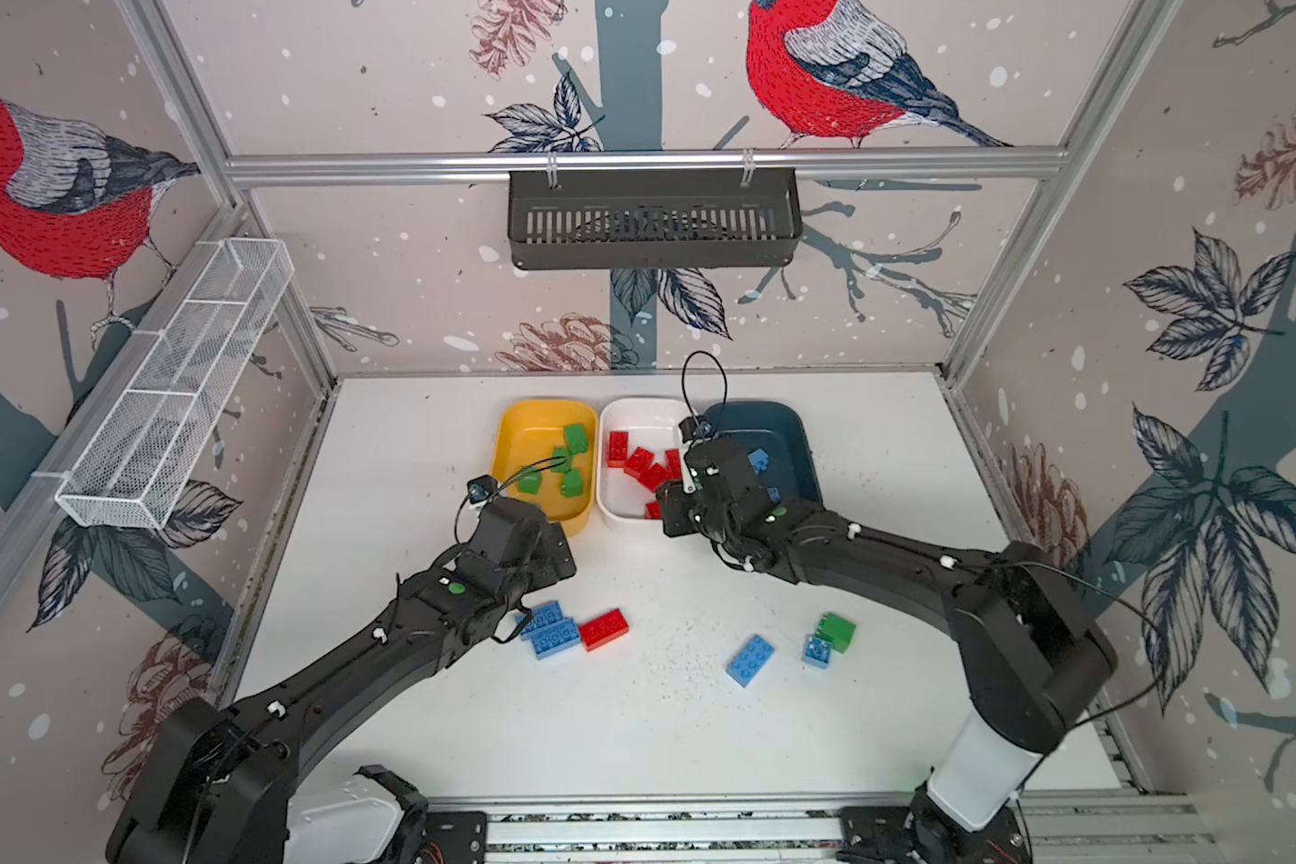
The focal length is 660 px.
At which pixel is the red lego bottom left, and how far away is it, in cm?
(610, 626), 90.8 cm
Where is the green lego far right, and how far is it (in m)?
(839, 632), 0.889 m
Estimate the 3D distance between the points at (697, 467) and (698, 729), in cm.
36.2
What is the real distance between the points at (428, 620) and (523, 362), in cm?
74.3
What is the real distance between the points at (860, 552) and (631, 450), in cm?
55.3
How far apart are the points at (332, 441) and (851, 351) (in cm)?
95.9
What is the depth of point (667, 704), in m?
0.85
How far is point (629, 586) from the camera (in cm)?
95.6
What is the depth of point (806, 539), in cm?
62.4
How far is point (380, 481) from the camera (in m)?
1.09
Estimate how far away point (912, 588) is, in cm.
53.3
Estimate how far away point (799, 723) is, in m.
0.84
